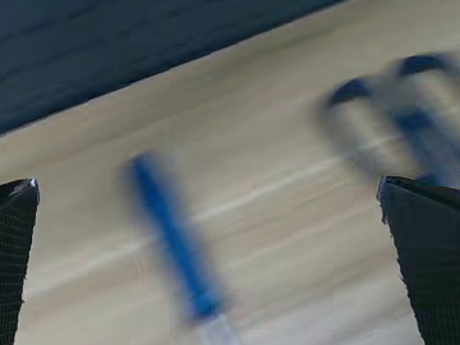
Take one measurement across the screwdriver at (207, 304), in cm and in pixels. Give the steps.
Actual size ≈ 1.6 cm
Opposite edges: (189, 313), (221, 299)
Size in pixels = √((221 − 189)² + (313 − 299)²) = 35 px
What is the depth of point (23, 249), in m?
0.096
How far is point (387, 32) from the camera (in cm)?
30.3
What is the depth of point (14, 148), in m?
0.301
